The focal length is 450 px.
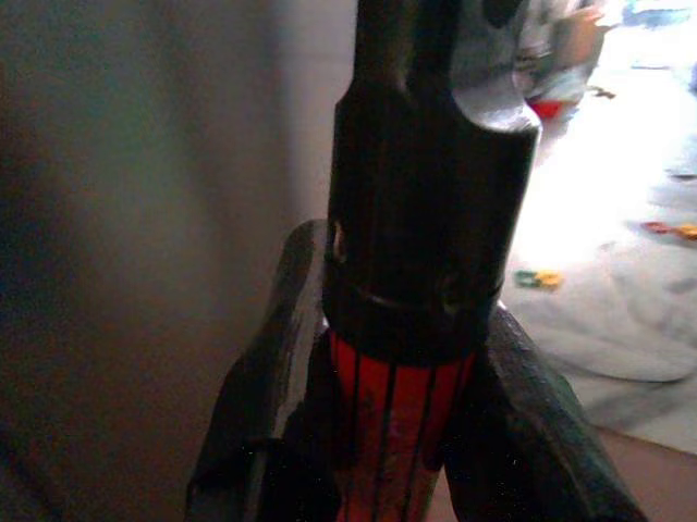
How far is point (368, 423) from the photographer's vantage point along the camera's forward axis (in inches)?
2.61

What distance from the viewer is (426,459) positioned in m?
0.07

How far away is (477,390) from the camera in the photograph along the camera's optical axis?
63 mm

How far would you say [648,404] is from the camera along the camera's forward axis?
0.97 metres

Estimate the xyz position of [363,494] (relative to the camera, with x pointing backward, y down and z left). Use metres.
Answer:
(-0.073, 0.039, -0.002)

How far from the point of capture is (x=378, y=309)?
5.6cm

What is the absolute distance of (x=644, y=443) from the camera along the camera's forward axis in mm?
897

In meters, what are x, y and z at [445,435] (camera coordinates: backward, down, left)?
(-0.068, 0.027, -0.015)

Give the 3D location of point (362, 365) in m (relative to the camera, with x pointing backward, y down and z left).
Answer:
(-0.061, 0.015, -0.001)

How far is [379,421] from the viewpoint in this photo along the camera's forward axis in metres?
0.07

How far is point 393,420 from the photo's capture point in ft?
0.21

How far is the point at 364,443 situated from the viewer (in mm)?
68
